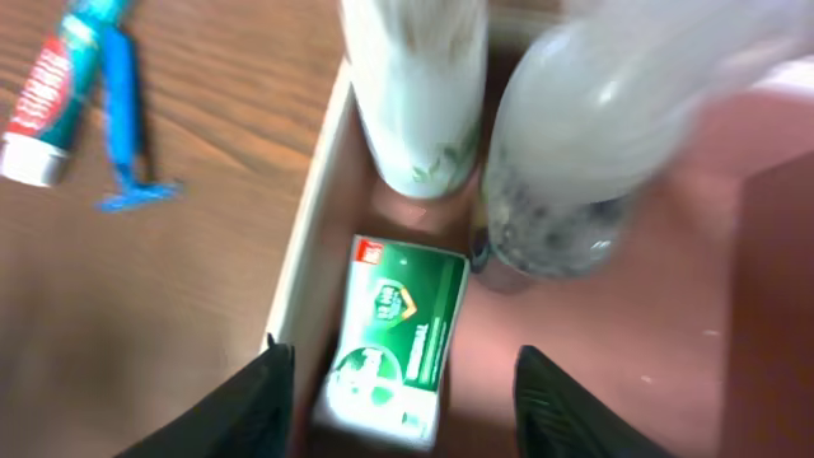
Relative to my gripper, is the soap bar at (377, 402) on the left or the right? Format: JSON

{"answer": "left"}

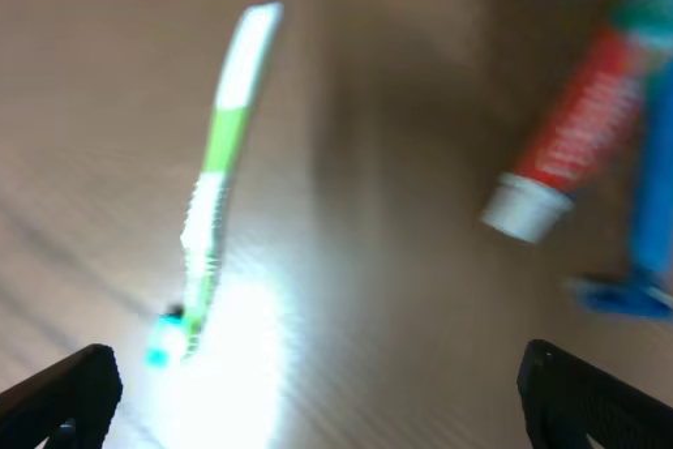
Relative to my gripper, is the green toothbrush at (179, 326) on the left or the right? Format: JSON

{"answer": "left"}

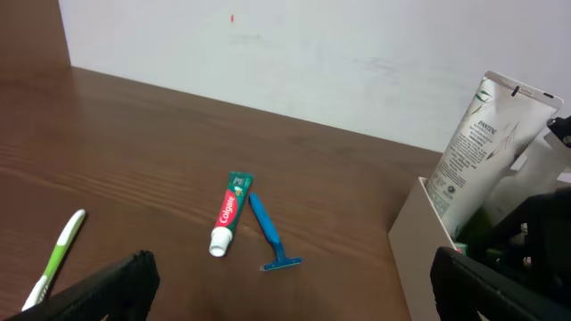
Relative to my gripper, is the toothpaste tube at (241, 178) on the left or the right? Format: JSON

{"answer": "left"}

